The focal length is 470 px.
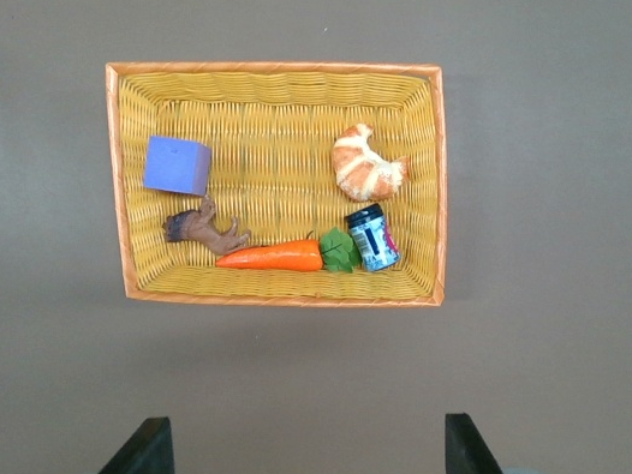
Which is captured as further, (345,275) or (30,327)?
(30,327)

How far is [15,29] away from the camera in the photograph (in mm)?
635

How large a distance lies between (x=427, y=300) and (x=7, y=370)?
1.943 feet

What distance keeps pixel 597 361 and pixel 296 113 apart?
0.529 metres

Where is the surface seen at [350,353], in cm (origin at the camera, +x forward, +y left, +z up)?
(63.3, -4.7, -16.0)

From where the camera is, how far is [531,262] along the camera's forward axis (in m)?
0.606

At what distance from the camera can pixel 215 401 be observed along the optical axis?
651mm

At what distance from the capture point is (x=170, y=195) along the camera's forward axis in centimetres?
62.3

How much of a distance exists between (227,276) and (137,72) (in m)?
0.266

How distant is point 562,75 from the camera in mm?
585

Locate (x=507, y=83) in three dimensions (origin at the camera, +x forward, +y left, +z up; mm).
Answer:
(591, -248, 199)

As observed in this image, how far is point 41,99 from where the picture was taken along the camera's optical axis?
63.9cm

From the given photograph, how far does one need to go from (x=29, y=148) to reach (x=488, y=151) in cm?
61.1

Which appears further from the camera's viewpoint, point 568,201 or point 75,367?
point 75,367

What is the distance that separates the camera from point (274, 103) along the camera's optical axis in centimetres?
60.6

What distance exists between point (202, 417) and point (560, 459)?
1.670 feet

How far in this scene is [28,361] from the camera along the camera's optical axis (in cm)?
66.7

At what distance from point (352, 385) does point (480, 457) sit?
1.780 ft

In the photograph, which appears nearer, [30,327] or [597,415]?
[597,415]

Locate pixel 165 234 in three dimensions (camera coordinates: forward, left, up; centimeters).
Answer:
(62.0, 19.7, 0.3)

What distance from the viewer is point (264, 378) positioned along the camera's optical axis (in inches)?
25.35
